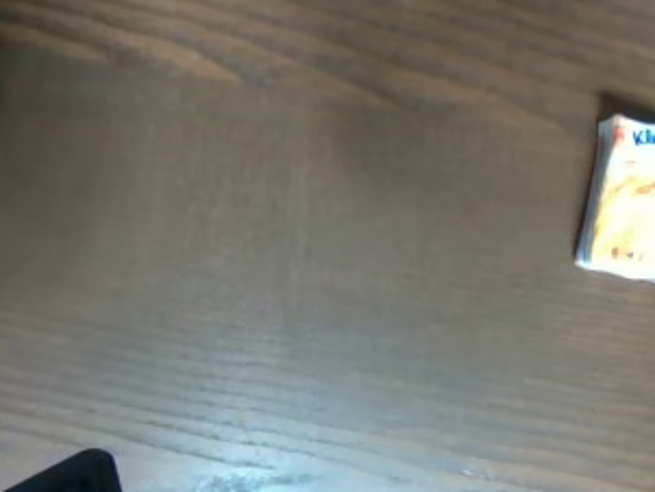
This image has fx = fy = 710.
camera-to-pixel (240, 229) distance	0.35 m
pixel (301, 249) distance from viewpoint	0.35 m
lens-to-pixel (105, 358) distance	0.35 m
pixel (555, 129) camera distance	0.35 m
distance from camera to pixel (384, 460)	0.34 m
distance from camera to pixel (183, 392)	0.35 m
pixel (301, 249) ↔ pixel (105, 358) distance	0.10 m
